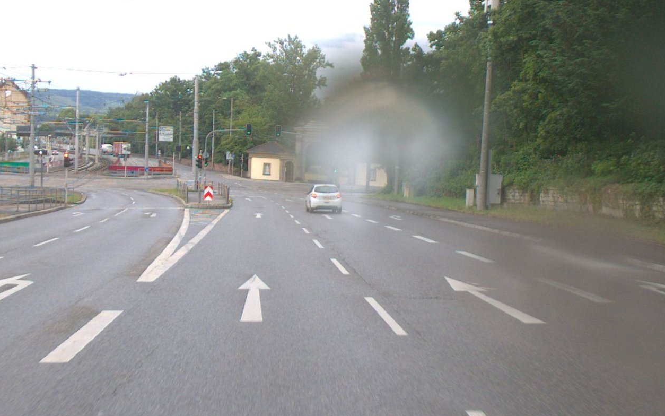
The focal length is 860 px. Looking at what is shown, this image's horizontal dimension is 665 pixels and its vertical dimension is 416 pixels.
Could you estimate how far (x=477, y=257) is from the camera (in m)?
17.3

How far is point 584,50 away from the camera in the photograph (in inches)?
943

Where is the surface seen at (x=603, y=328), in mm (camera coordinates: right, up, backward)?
(2825, -1198, -9106)

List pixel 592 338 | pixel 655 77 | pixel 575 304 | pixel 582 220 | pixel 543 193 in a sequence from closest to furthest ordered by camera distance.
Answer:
pixel 592 338
pixel 575 304
pixel 655 77
pixel 582 220
pixel 543 193

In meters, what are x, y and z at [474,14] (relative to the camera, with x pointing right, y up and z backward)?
(8.53, 11.14, -51.69)

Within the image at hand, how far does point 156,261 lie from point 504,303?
7.32 m

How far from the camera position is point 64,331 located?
8.49 metres

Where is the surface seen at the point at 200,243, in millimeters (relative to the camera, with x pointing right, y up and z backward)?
(-3120, -796, -20129)

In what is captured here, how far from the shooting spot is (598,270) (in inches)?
607

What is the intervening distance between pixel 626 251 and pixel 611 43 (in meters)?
5.48

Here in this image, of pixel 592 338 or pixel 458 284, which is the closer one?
pixel 592 338

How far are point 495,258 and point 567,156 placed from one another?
24240mm

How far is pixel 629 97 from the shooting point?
22.2 meters

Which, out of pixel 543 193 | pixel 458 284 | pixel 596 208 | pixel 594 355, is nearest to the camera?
pixel 594 355

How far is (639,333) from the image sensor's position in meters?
8.87

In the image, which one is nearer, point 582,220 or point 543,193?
point 582,220

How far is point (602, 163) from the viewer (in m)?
32.0

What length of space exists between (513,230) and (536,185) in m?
12.7

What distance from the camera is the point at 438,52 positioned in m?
57.8

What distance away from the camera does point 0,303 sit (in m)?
10.2

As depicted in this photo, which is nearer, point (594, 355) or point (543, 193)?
point (594, 355)

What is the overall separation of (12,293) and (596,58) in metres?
16.6

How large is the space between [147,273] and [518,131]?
40.3 metres
